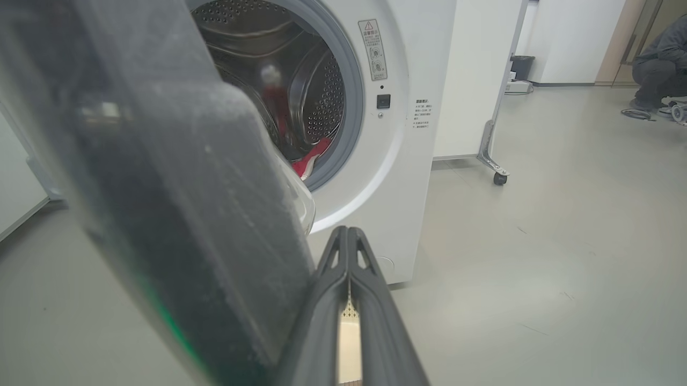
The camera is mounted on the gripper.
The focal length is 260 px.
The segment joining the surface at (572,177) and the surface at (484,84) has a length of 611 millimeters.
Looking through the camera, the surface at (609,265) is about 722 millimeters away.
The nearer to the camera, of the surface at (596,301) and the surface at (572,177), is the surface at (596,301).
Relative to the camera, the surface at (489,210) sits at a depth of 951 millimeters.
